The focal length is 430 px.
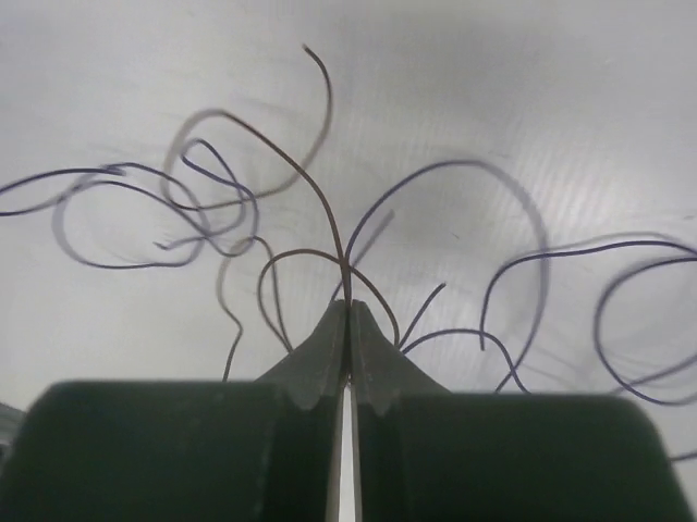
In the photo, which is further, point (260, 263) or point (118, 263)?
point (118, 263)

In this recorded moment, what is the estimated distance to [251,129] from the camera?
23.7cm

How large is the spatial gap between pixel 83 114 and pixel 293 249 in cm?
15.5

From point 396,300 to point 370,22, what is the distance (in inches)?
5.70

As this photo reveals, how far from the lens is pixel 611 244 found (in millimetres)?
210

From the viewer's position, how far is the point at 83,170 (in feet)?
0.88

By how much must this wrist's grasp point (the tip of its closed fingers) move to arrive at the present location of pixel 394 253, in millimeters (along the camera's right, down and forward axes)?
(24, -21, 85)

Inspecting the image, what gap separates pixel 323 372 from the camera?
0.281 ft

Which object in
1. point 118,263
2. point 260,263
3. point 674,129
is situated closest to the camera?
point 674,129

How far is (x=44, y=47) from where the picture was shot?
254mm

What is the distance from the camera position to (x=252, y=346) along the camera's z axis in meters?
0.27

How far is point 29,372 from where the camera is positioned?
0.32 m

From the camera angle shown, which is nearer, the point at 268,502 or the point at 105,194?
the point at 268,502

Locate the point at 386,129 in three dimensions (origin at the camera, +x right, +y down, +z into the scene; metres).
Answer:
(0.017, -0.068, 0.221)

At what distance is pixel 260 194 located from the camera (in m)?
0.24

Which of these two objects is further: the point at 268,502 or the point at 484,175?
the point at 484,175

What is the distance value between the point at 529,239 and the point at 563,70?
0.265ft

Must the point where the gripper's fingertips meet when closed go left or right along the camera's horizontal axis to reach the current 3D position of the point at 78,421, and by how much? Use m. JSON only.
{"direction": "left", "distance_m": 0.020}

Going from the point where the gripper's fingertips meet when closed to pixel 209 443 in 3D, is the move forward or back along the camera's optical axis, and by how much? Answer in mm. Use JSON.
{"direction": "back", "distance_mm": 118}

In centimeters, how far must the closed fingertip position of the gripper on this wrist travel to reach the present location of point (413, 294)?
9.5

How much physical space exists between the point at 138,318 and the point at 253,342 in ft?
0.28

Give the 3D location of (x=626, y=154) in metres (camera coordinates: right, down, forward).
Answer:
(0.128, -0.049, 0.200)

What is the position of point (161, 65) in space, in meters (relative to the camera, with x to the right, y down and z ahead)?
(-0.109, -0.110, 0.240)

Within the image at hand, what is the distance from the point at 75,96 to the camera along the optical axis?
10.10 inches

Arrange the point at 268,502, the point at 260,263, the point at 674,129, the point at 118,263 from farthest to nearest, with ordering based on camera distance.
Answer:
the point at 118,263, the point at 260,263, the point at 674,129, the point at 268,502

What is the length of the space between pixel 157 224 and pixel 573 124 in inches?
9.40

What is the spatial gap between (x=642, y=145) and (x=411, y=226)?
11.3 centimetres
